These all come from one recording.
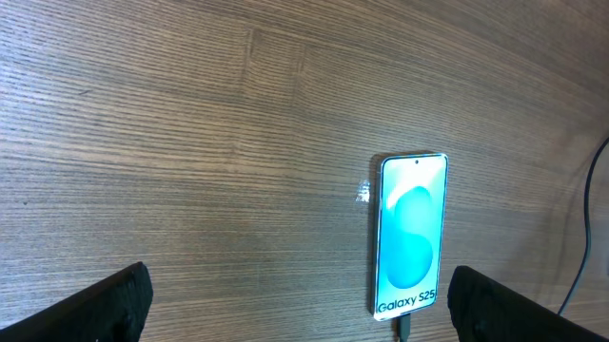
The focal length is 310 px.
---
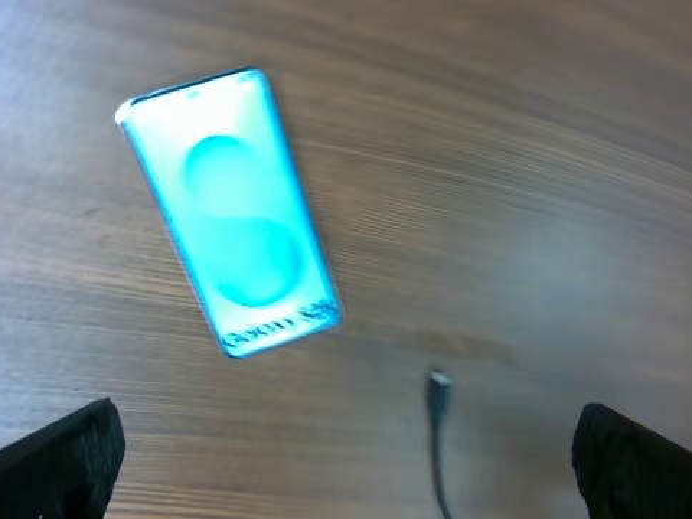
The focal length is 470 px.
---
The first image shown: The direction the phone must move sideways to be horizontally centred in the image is left.
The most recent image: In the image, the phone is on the left.
